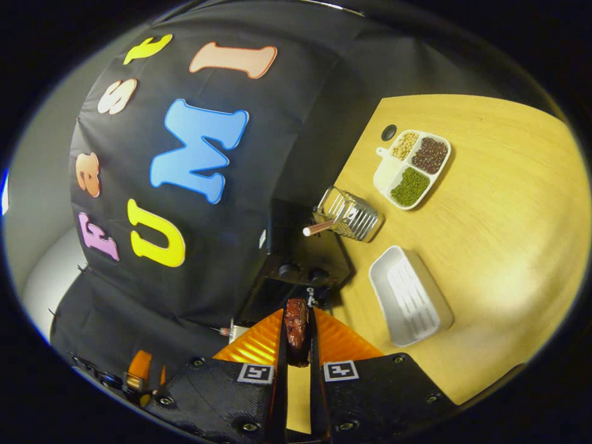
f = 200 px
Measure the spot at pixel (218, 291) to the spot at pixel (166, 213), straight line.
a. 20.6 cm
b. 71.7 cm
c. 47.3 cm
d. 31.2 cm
c.
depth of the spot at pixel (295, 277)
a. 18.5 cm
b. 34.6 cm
b.
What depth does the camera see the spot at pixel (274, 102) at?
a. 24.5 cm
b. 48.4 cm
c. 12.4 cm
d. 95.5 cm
b.
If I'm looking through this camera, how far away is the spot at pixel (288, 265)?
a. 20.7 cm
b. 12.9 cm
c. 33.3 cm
c.
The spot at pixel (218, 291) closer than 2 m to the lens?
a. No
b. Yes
b.
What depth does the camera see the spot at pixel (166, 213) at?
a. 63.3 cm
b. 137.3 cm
a.
